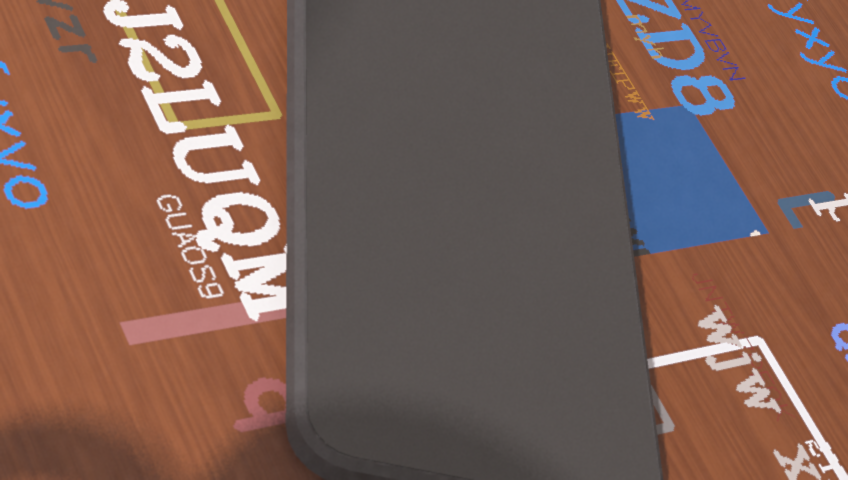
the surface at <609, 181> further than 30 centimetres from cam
Yes.

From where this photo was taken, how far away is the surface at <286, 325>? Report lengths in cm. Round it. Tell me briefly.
Its depth is about 41 centimetres.

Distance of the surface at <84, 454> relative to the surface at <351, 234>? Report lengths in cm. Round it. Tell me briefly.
It comes to 8 centimetres.

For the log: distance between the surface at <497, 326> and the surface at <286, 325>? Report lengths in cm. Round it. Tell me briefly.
Looks like 4 centimetres.

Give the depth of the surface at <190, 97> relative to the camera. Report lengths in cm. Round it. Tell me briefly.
I'd estimate 44 centimetres.

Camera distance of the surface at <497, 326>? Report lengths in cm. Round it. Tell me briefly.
42 centimetres, roughly.

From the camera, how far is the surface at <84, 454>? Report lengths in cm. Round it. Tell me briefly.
About 37 centimetres.

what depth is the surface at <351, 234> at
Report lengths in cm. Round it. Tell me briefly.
Close to 42 centimetres.

